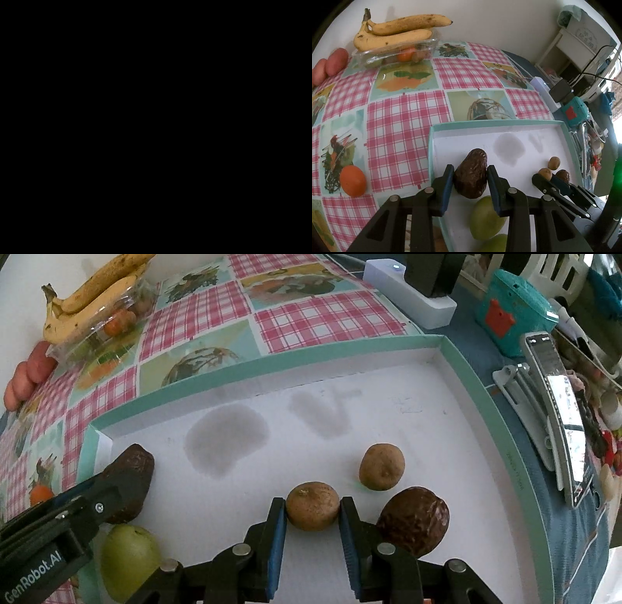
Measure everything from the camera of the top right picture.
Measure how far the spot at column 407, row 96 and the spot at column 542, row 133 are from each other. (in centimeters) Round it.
25 cm
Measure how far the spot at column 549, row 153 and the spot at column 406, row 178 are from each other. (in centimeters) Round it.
25 cm
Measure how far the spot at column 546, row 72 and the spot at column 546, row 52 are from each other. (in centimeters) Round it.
10 cm
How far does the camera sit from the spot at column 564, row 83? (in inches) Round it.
8 in
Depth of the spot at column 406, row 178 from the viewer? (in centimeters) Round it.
11 cm
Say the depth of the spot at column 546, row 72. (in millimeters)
414 mm
